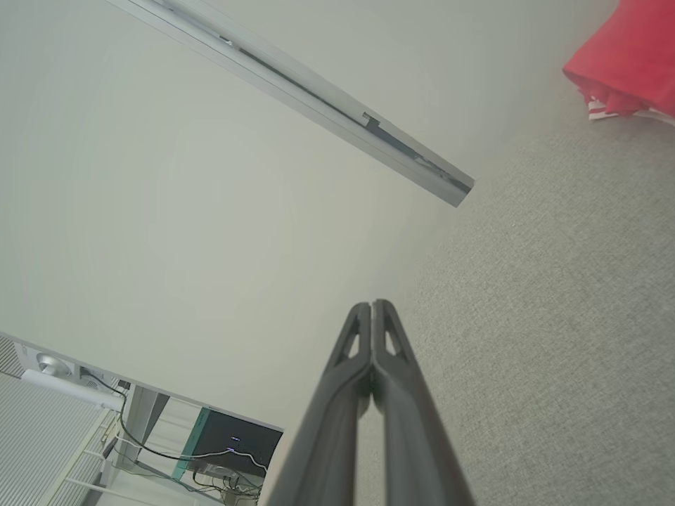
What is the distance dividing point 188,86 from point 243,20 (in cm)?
15.3

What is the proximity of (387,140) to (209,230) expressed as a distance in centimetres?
44.7

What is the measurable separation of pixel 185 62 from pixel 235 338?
673 millimetres

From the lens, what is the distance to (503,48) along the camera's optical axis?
578mm

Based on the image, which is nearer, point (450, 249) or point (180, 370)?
point (450, 249)

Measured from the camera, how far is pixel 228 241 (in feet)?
2.73

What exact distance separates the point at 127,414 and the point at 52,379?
30.5 centimetres

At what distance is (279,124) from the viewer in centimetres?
69.2

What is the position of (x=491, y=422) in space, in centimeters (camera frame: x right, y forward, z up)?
(9.7, 20.4, -10.8)

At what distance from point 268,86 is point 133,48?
0.765ft

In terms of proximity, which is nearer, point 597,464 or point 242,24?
point 597,464

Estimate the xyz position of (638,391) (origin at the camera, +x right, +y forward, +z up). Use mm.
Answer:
(137, 139, -62)

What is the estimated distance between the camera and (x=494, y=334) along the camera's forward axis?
23.8 centimetres

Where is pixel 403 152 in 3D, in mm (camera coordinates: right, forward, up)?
(132, 698, 201)

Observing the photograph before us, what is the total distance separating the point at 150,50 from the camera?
2.106 ft

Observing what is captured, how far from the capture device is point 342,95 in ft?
2.15

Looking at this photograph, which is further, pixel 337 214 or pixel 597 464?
pixel 337 214

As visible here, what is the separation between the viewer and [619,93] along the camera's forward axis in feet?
0.63

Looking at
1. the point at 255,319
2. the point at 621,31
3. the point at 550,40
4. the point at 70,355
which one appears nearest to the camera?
the point at 621,31

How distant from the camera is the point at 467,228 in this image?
362mm

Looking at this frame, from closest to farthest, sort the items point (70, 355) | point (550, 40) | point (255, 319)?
point (550, 40) < point (255, 319) < point (70, 355)

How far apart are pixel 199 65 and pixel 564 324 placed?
0.70 metres

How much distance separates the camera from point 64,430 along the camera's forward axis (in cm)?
205.1
